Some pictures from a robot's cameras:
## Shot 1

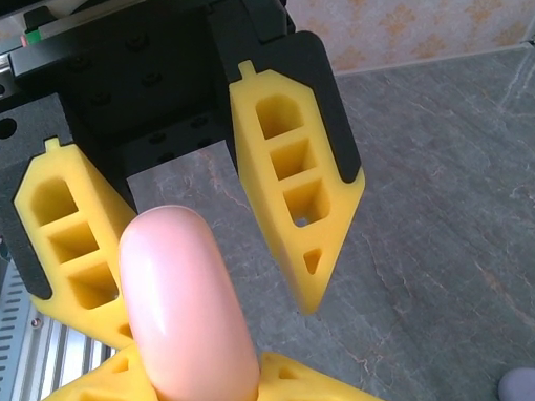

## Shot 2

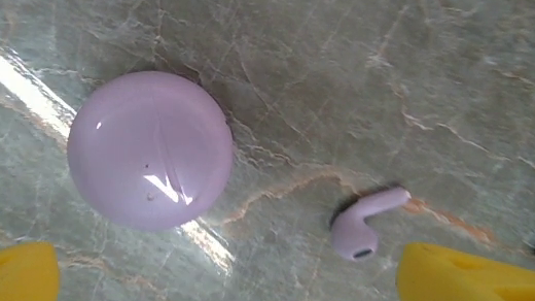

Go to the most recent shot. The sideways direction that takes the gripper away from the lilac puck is right.
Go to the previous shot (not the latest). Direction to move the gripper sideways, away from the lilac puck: left.
